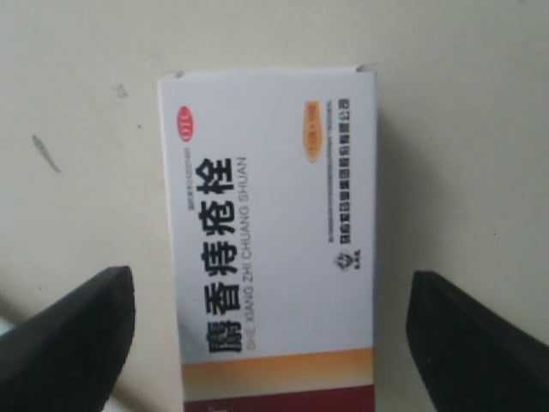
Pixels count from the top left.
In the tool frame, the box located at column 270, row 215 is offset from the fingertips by 0.002 meters left, 0.024 meters up and 0.005 meters forward.
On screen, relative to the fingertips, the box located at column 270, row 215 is higher.
